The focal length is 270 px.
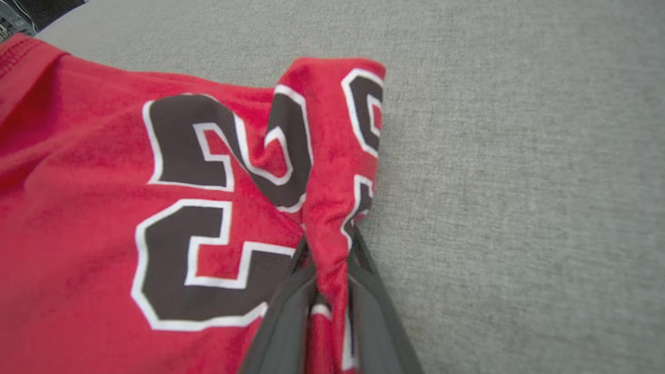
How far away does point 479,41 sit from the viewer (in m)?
0.13

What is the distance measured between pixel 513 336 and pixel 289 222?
0.08 meters

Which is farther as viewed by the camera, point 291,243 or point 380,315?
point 291,243

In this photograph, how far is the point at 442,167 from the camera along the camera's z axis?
4.03 inches

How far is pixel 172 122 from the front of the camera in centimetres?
9.8

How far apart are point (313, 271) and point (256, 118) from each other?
7.1cm

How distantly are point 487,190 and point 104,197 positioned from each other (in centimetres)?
14.2

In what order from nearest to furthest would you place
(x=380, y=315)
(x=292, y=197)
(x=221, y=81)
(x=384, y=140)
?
1. (x=380, y=315)
2. (x=292, y=197)
3. (x=384, y=140)
4. (x=221, y=81)

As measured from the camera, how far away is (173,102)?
9.7 cm

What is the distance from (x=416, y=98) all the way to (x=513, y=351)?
99mm

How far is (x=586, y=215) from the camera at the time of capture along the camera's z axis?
84 mm

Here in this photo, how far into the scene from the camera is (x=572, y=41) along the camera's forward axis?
12.0 centimetres

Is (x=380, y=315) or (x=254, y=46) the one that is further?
(x=254, y=46)

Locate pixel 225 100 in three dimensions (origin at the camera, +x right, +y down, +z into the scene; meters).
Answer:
(-0.046, -0.037, 0.117)

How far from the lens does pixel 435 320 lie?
0.08 meters

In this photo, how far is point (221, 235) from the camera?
0.09 m

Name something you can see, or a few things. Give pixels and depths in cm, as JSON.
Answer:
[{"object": "cloth", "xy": [88, 209], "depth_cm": 10.0}]

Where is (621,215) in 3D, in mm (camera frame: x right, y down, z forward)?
(91, 9, 82)
